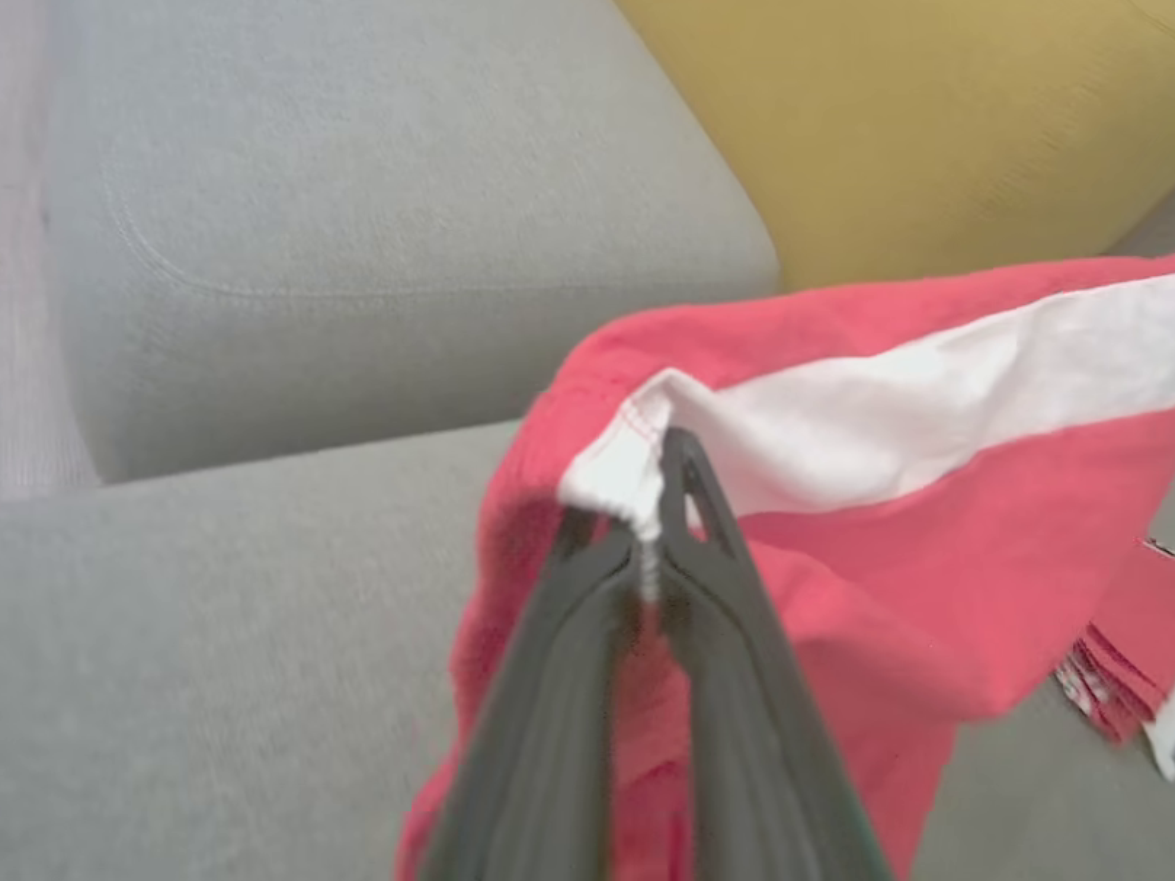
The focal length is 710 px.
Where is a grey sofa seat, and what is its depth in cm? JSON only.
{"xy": [389, 173], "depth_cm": 49.0}
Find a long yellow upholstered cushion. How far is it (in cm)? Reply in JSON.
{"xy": [944, 54], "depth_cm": 59.9}
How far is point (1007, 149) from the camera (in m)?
0.577
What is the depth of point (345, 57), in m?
0.536
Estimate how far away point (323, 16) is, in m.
0.555
